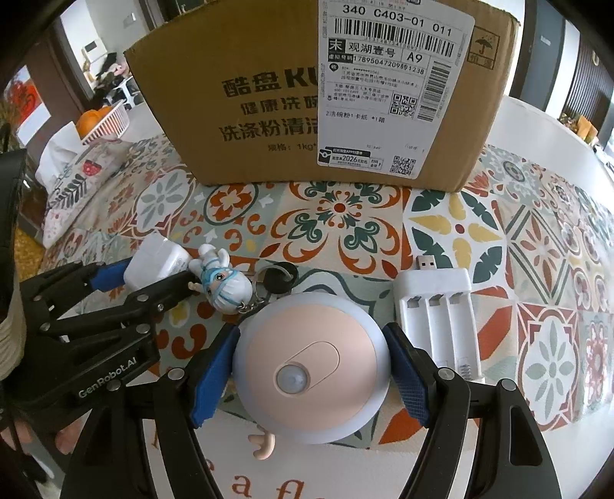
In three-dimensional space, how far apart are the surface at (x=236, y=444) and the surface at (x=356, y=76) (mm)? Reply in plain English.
The actual distance between the surface at (x=236, y=444) and the surface at (x=356, y=76) is close to 215 millimeters.
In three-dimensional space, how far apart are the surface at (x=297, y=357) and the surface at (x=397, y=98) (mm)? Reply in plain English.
The actual distance between the surface at (x=297, y=357) and the surface at (x=397, y=98) is close to 140 millimeters.
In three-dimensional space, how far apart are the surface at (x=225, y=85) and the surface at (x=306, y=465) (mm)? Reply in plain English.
The actual distance between the surface at (x=225, y=85) and the surface at (x=306, y=465) is close to 222 millimeters.
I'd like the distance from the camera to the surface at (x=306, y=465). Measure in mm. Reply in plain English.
Seen from the camera, the surface at (x=306, y=465) lies at a depth of 95 millimeters.
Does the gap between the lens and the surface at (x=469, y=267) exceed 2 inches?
yes
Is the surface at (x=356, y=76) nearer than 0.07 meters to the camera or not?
no
